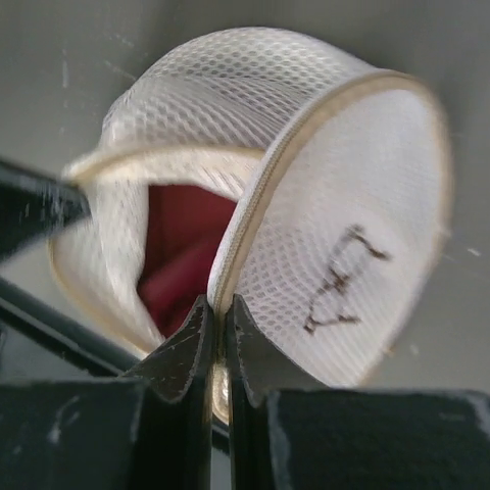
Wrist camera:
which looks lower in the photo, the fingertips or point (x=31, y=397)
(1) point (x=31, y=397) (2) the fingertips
(1) point (x=31, y=397)

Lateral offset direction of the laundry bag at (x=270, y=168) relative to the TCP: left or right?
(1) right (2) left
(1) right

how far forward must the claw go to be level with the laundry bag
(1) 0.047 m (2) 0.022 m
(2) 0.022 m

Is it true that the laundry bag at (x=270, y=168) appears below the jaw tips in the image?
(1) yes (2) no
(2) no

